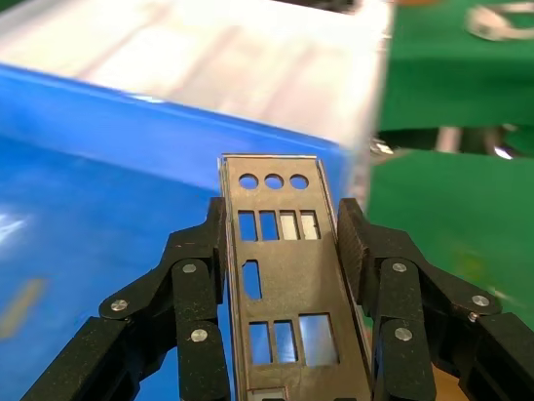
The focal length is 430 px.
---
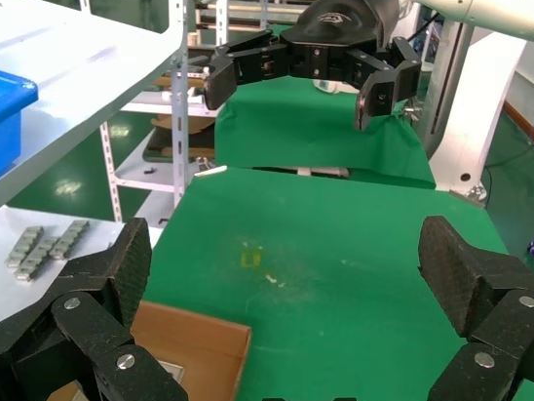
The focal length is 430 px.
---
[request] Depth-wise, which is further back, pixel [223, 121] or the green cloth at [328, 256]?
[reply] pixel [223, 121]
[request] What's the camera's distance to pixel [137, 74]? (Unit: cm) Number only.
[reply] 56.9
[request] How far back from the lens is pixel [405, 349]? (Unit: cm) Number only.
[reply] 56.3
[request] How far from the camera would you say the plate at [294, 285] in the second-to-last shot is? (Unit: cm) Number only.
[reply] 15.0
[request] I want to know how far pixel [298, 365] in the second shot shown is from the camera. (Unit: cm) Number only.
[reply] 53.0
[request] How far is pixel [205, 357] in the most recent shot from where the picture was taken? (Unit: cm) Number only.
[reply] 52.5
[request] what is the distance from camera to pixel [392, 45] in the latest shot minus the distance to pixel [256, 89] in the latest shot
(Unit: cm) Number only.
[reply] -111.9
